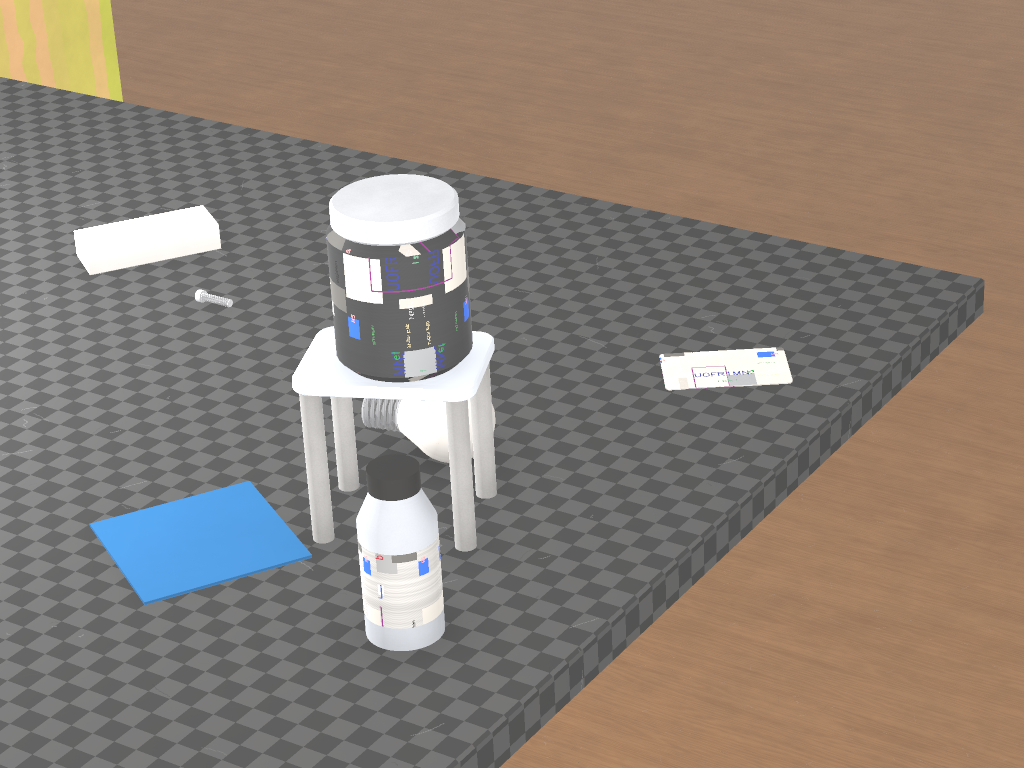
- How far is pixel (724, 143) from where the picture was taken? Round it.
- 4.0 m
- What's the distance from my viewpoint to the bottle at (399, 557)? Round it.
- 1.4 m
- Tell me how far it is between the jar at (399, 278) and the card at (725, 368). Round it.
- 0.3 m
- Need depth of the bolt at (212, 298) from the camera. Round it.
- 1.8 m
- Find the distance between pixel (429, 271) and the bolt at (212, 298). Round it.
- 0.4 m
